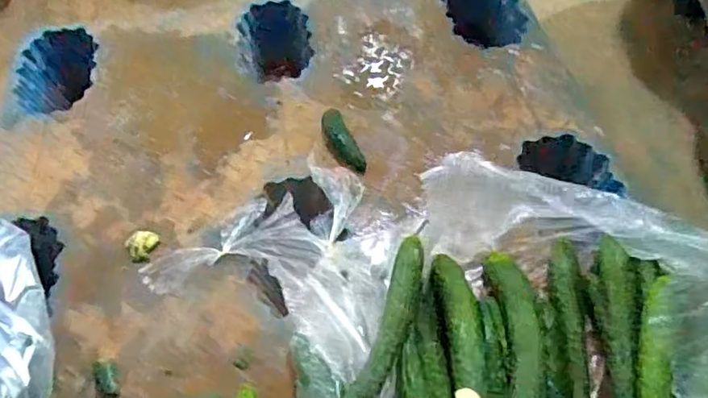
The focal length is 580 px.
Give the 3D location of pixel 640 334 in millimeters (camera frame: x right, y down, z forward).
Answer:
(303, 144, 617)

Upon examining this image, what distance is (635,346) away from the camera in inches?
24.50

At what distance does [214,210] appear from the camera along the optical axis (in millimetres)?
880

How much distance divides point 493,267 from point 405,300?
0.16 metres

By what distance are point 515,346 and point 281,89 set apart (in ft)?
2.01

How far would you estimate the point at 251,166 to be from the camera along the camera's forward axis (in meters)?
0.92

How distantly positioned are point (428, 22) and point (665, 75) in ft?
1.59

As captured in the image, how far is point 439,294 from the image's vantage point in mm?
695

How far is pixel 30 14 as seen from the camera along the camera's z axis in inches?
59.41

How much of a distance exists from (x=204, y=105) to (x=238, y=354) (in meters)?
0.47

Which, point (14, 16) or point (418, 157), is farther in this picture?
point (14, 16)

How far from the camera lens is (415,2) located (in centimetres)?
112.9

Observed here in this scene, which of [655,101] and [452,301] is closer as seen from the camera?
[452,301]

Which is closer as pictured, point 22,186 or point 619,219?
point 619,219

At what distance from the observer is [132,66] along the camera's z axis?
1.09 meters

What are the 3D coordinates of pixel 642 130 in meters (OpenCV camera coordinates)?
(0.553, -0.132, 1.120)

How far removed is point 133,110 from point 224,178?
248 millimetres

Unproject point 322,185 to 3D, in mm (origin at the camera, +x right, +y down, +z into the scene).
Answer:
(-47, -20, 884)

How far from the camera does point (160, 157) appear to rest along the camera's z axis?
0.97 m

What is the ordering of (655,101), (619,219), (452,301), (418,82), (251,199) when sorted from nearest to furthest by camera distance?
(619,219) → (452,301) → (251,199) → (418,82) → (655,101)

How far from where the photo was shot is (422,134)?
37.36 inches

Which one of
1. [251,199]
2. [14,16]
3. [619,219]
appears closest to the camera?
[619,219]

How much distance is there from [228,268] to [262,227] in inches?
2.87
